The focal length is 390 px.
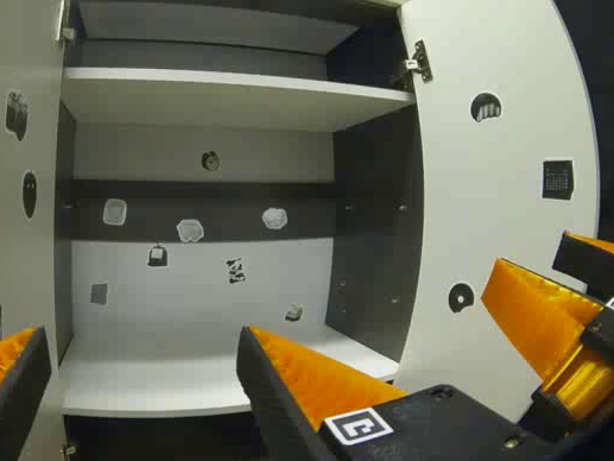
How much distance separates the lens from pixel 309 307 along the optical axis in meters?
0.70

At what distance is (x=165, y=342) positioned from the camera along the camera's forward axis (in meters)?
0.60

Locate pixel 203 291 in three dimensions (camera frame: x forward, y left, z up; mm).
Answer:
(611, 165, -118)

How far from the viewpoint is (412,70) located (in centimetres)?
47.3

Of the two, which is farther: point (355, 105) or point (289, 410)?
point (355, 105)

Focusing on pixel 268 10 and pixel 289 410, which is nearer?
pixel 289 410

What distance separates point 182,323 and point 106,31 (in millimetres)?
587

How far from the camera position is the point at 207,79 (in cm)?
37.0

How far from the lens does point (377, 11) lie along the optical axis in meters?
0.50

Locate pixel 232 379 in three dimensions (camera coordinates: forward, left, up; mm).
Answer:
(493, 83, -237)

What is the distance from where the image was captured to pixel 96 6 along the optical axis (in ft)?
1.32

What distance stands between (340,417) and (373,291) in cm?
52.4

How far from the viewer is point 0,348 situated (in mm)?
100

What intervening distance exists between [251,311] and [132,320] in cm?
20.3

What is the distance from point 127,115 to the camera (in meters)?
0.47

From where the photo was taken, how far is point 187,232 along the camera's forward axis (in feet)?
1.91

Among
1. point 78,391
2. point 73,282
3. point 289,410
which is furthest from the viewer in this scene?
point 73,282

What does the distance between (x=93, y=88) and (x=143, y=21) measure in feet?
0.77

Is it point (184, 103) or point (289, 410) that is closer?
point (289, 410)

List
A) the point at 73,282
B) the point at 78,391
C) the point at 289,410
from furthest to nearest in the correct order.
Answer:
1. the point at 73,282
2. the point at 78,391
3. the point at 289,410

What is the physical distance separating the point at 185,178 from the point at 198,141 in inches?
2.76

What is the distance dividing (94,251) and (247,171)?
28.8 cm

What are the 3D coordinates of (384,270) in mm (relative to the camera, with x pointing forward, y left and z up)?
(578, -122, -70)
